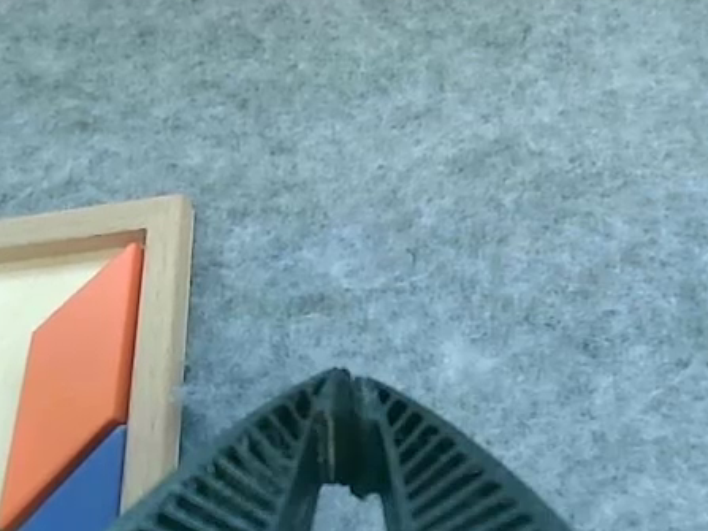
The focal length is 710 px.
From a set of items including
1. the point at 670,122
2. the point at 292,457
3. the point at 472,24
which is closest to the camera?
the point at 292,457

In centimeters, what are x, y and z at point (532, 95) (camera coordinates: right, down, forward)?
(5.2, -4.9, 20.5)

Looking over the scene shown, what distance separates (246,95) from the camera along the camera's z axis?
22.6cm

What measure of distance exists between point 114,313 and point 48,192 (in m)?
0.059

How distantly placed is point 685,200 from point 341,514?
11.6 cm

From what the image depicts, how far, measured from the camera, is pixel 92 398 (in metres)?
0.178

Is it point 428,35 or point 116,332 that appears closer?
point 116,332

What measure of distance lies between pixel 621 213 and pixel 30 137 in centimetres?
18.3

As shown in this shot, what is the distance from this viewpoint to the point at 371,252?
0.192 m

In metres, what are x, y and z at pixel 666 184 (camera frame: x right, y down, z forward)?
(0.082, -0.021, 0.183)

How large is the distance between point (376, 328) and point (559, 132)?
0.077 meters

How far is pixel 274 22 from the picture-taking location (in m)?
0.239

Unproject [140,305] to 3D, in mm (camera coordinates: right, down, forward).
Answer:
(-55, 10, 189)

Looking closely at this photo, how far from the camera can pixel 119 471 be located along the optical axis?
169 mm

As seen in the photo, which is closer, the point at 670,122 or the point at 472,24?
the point at 670,122

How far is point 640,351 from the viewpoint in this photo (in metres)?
0.165

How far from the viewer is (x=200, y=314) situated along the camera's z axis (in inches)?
7.61

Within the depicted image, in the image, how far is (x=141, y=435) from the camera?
173 millimetres

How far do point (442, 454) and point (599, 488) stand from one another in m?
0.067

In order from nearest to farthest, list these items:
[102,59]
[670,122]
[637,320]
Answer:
[637,320] → [670,122] → [102,59]

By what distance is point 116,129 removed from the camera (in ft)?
0.756

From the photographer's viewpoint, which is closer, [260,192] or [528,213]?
[528,213]

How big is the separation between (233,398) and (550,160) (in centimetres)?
10.5
